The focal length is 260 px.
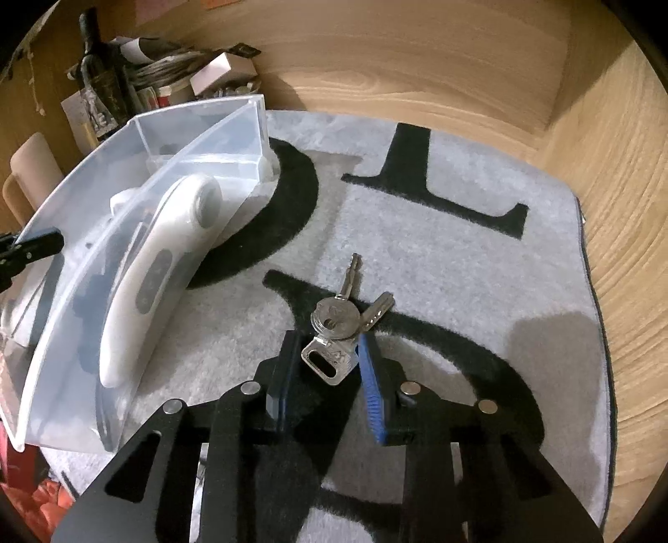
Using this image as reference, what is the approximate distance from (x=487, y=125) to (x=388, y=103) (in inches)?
5.69

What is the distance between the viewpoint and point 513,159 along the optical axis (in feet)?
0.69

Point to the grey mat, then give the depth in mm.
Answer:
[459, 267], 156 mm

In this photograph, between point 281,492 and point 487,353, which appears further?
point 487,353

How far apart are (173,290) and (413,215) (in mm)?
175

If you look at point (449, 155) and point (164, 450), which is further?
point (449, 155)

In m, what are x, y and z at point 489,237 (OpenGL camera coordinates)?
(0.126, 0.031, -0.171)

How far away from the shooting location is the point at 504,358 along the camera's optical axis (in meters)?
0.12

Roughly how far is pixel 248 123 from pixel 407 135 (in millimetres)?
183

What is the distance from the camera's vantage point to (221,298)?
14.6 centimetres

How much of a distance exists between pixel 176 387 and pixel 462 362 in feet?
0.51

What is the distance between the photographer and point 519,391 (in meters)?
0.10

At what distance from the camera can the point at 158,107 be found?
261 mm

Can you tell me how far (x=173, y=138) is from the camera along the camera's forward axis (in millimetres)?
198

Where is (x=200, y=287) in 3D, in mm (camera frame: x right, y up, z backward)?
(-81, -6, -150)

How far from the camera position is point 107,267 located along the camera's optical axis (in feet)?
0.31

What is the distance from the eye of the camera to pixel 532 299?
0.14m

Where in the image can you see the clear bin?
(216, 133)

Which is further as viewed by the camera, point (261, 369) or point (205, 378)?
point (205, 378)
